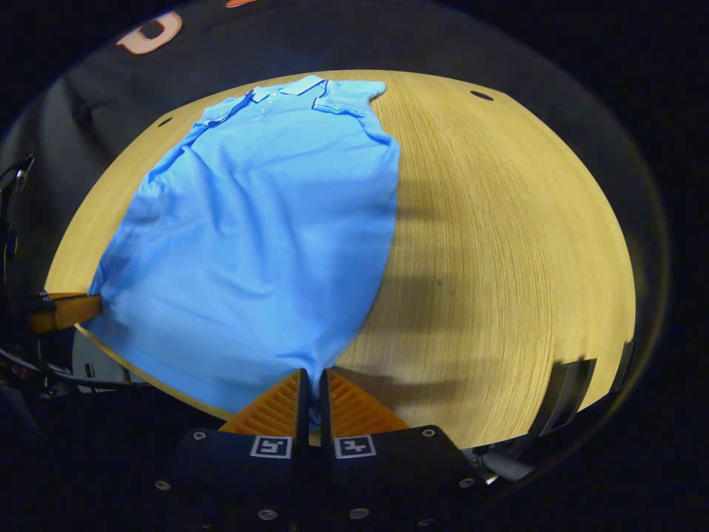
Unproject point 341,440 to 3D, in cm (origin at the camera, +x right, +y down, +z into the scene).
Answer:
(-0.1, 6.9, 6.2)

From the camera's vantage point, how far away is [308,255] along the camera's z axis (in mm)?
154

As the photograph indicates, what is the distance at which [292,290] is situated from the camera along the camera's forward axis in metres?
0.144

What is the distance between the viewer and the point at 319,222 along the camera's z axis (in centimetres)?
16.7

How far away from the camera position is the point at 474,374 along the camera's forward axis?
0.120 metres

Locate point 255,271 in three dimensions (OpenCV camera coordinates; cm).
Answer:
(-6.6, 0.4, 15.0)

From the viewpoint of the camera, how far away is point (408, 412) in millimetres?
113

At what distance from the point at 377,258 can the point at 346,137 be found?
0.529 ft

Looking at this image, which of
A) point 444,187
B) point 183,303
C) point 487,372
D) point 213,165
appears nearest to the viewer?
point 487,372

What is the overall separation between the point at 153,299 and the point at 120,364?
9.4 cm

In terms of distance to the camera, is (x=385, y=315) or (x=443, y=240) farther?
(x=443, y=240)

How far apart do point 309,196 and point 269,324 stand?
11.4 centimetres

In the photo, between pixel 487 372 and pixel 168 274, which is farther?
pixel 168 274

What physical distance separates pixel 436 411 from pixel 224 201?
9.67 inches

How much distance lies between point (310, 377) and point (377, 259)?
0.306 ft

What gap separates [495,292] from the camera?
0.143m

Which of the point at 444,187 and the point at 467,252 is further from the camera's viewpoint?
the point at 444,187

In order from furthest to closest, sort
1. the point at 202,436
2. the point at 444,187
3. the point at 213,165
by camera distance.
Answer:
the point at 213,165 > the point at 444,187 > the point at 202,436

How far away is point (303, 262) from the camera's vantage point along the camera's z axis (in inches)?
5.98

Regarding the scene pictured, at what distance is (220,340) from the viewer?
5.22 inches

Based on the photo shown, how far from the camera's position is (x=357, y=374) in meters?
0.125

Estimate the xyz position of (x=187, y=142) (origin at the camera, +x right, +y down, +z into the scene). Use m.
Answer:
(-0.234, -0.215, 0.240)

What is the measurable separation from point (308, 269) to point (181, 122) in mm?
571
